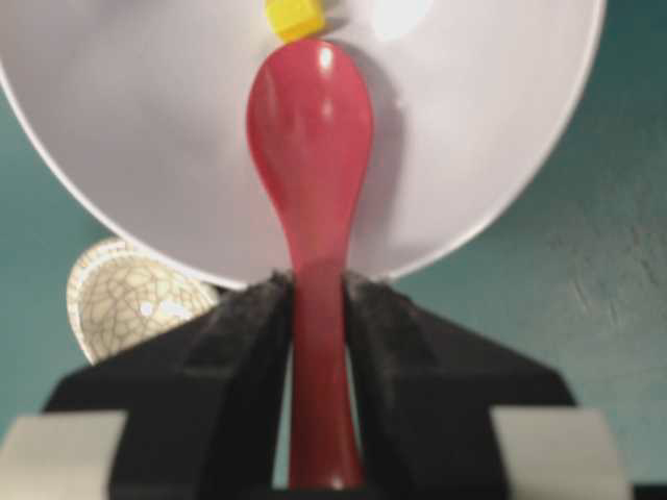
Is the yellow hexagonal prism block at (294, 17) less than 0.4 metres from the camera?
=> yes
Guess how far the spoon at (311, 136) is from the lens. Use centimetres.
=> 18.1 centimetres
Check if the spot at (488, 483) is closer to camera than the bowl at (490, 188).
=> yes
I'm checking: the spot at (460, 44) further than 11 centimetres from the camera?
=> yes
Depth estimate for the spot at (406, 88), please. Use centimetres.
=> 20.4 centimetres
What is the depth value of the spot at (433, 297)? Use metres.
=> 0.249 metres
